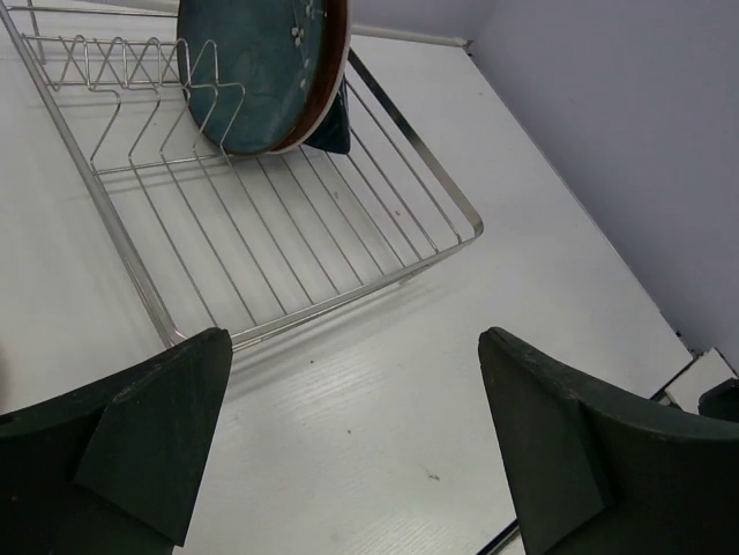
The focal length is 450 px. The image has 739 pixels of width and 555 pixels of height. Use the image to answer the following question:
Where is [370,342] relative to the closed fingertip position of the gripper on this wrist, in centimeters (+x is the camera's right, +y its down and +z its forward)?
(0.3, 4.1, 29.4)

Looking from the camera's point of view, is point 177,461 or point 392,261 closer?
point 177,461

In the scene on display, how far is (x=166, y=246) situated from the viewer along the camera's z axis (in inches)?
15.70

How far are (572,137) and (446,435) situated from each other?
65.4 centimetres

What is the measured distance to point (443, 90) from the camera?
76.4 centimetres

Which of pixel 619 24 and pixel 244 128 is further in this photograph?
pixel 619 24

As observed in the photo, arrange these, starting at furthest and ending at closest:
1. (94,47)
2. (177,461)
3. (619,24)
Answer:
1. (619,24)
2. (94,47)
3. (177,461)

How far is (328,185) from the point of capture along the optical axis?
1.724ft

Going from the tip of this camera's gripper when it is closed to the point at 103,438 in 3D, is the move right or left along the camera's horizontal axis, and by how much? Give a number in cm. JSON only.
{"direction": "left", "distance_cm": 4.2}

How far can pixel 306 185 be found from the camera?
20.09 inches

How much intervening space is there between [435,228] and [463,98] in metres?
0.333

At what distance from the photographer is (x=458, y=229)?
1.938ft

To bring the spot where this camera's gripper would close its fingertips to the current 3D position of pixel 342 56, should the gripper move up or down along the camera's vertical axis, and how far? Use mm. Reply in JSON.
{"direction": "up", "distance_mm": 204}

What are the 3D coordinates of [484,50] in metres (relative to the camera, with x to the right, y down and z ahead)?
(0.233, -0.488, 0.937)

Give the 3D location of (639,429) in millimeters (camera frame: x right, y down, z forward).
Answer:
(38, 21, 64)

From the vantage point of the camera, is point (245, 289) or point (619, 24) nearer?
point (245, 289)

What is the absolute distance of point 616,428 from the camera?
6.9 cm

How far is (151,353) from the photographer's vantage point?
1.148ft

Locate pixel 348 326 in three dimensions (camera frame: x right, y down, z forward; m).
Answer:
(-0.024, 0.042, 0.441)

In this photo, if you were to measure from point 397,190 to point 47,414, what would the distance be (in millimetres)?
526

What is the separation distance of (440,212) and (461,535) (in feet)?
1.191

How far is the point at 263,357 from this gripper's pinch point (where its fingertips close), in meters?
0.259

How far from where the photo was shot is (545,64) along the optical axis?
0.844 m

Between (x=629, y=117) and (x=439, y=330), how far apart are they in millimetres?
554

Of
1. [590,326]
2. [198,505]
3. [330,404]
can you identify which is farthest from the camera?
[590,326]

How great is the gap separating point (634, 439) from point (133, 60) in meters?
0.582

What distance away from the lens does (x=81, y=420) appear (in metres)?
0.075
